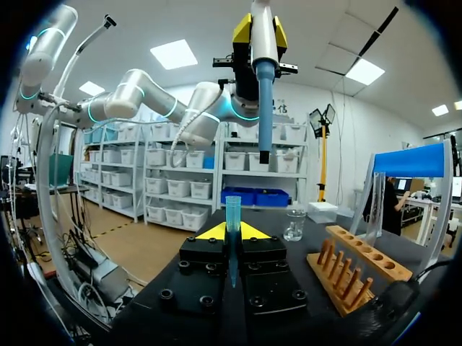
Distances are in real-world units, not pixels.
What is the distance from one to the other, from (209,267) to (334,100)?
3.272 meters

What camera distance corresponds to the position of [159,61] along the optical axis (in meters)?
1.832

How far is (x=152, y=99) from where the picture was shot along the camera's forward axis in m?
0.495

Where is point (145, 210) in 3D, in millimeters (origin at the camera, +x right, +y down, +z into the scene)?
(-1410, 678, 2067)

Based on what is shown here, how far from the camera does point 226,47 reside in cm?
163.9

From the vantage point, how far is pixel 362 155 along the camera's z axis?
7.214 ft

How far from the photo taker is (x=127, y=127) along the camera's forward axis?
7.078ft

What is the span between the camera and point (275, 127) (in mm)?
1914

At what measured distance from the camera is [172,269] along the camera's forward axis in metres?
0.233

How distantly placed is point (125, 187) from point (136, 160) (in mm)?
582

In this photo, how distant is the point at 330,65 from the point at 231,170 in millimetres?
2257

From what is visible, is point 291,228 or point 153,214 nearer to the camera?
point 291,228

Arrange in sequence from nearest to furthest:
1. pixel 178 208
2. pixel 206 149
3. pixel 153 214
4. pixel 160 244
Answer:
pixel 160 244 → pixel 153 214 → pixel 178 208 → pixel 206 149

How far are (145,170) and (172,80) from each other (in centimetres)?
182.9

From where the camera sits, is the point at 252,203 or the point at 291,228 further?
the point at 252,203

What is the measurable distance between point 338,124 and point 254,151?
67.13 inches

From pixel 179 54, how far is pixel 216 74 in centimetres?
83.3

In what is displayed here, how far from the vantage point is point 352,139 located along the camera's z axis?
2.241 metres

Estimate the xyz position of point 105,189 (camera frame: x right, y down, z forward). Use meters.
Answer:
(-2.798, 0.472, 2.424)

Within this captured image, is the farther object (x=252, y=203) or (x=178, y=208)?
(x=178, y=208)

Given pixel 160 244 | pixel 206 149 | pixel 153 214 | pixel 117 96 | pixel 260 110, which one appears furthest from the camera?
pixel 206 149

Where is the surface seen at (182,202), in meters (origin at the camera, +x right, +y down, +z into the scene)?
(-0.830, 0.543, 2.305)

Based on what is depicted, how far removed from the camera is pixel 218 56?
1836mm
